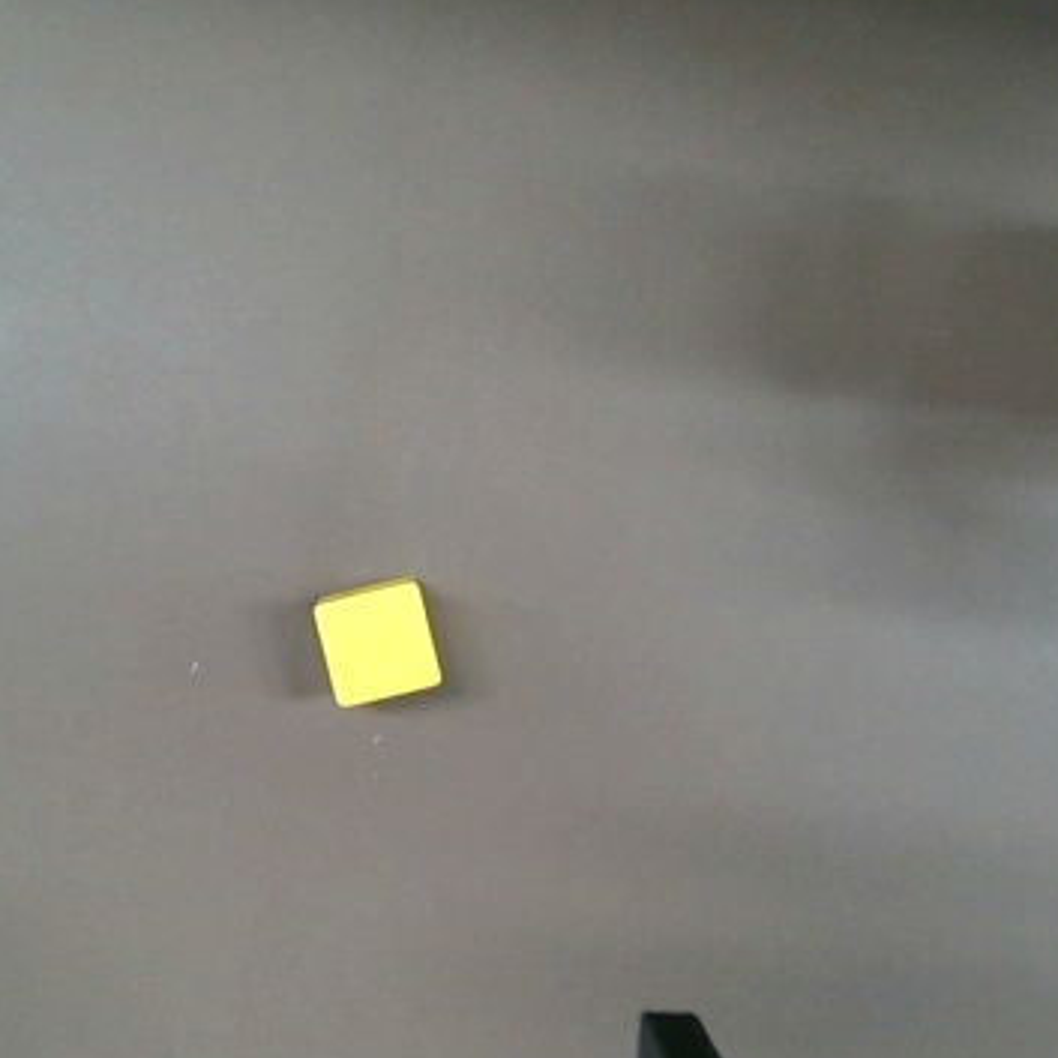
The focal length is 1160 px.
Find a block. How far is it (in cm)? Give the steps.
Position in the image: (379, 642)
Edges: (323, 658), (436, 629)
Size in pixels = sqrt((436 - 323)^2 + (658 - 629)^2) = 117 px
True size: about 5.4 cm
Distance = focal length * true size / size in pixels = 1160 * 5.4 / 117 = 53.5 cm
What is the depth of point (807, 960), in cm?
60.0
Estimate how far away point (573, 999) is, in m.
0.60
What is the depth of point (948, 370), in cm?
57.0
